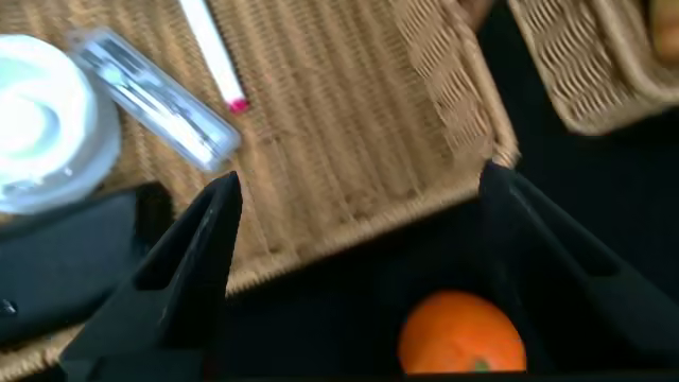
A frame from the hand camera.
Operator: i need the depth for the orange @ column 463, row 334
In millimeters, please. Return JSON.
Robot: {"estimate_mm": 192}
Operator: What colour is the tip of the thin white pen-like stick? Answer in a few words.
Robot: Bright pink or red.
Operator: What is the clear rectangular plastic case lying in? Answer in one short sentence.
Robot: The clear plastic case is lying in a wicker basket.
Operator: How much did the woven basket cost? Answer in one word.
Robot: Unknown
